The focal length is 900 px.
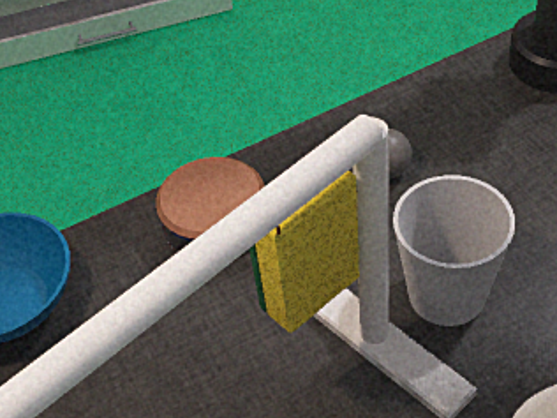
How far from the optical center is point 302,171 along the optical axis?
450mm

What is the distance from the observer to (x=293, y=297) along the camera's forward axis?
1.679ft

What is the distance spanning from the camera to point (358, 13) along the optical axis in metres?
2.32

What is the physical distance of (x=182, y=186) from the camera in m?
0.70

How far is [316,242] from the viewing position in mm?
497

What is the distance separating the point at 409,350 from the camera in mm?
615

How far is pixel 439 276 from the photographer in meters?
0.58

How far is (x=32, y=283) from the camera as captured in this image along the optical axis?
69.5cm
